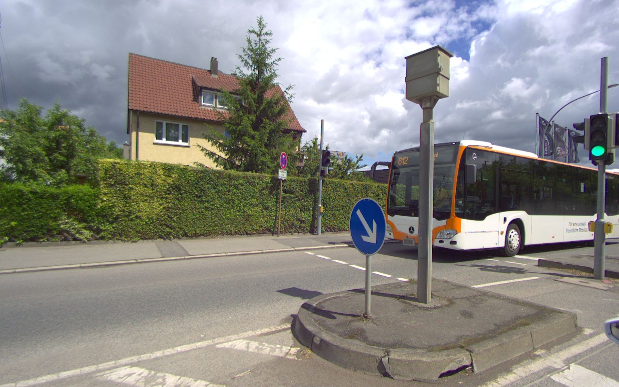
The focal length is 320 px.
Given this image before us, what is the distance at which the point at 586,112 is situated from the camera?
6.11 metres

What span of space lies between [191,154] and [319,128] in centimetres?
1327

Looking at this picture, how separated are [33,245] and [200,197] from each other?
4.13 metres

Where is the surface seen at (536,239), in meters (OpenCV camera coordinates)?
(6.90, 1.27, 9.75)

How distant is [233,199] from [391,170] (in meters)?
5.20

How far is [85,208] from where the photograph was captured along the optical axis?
8365 mm

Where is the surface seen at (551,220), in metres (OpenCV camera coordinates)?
(7.73, 0.77, 10.24)

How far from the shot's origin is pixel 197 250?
8120 millimetres

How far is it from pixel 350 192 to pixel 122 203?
817 centimetres

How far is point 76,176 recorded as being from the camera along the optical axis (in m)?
12.2

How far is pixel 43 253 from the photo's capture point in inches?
276

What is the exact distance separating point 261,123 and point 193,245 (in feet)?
19.9

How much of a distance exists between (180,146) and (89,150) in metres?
12.4

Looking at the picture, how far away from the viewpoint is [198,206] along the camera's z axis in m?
9.85

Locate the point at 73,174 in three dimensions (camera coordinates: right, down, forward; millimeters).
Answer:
(-7506, -639, 10016)

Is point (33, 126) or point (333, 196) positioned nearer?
point (33, 126)

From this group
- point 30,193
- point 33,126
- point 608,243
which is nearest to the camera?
point 30,193

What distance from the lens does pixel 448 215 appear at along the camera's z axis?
792cm

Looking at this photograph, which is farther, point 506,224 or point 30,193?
point 506,224

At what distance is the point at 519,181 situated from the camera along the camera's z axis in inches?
486

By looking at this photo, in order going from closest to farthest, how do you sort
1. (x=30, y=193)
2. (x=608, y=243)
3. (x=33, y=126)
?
(x=30, y=193), (x=33, y=126), (x=608, y=243)

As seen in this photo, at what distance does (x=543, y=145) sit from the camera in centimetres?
2404

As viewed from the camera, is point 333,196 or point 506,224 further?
point 333,196
